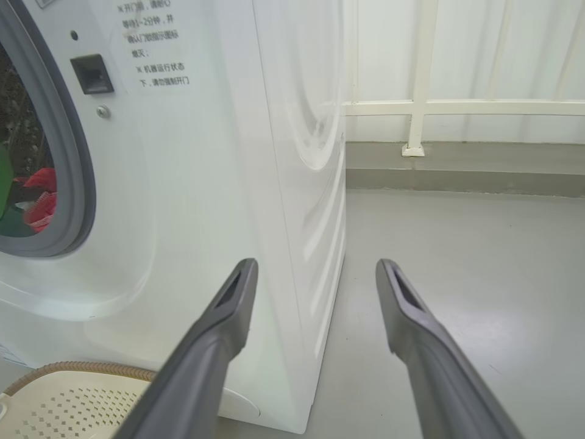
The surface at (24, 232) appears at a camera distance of 32.2 centimetres.
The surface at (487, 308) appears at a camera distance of 53.3 centimetres.
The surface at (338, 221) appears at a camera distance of 54.2 centimetres.
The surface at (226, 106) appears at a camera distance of 14.7 centimetres.
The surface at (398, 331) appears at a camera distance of 7.8 centimetres.
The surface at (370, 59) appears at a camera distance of 86.8 centimetres.
